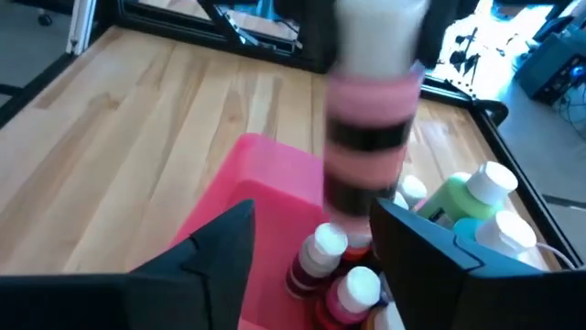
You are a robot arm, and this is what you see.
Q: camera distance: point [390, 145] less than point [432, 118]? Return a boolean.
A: True
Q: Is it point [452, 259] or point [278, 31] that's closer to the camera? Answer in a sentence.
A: Looking at point [452, 259] and point [278, 31], what sits nearer the lens is point [452, 259].
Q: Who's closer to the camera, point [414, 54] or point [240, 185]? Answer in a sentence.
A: Between point [240, 185] and point [414, 54], the nearer to the camera turns out to be point [414, 54].
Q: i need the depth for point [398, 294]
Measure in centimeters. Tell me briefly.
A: From the lens, point [398, 294] is about 8.5 centimetres away.
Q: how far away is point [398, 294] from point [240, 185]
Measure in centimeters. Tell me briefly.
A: Straight-line distance, point [240, 185] to point [398, 294]: 29.5 centimetres.
